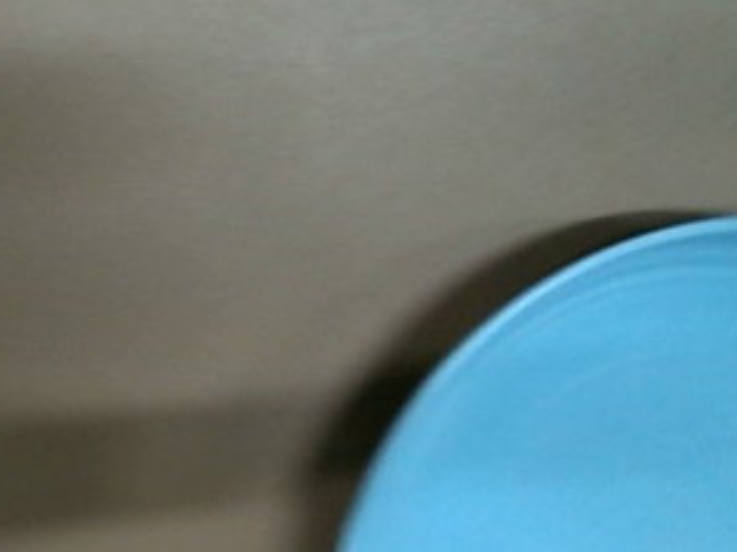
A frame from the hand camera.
The distance from the camera to the blue plate at (685, 505) is 28.4 cm.
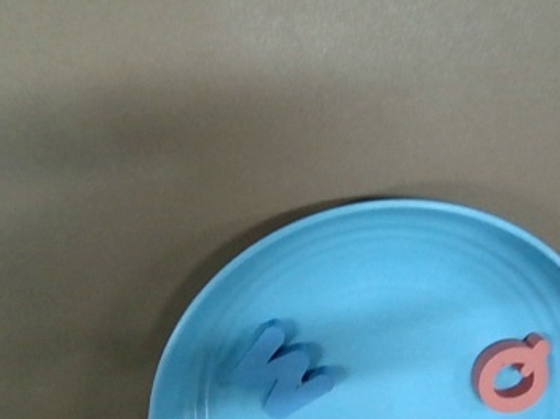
The distance from the camera to the point at (93, 217) is 25.4 cm.
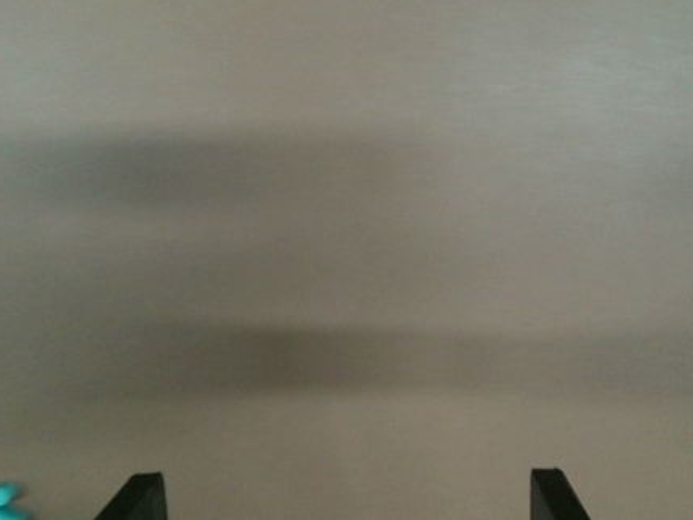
The distance from the camera to the point at (629, 216) is 26.1 cm.
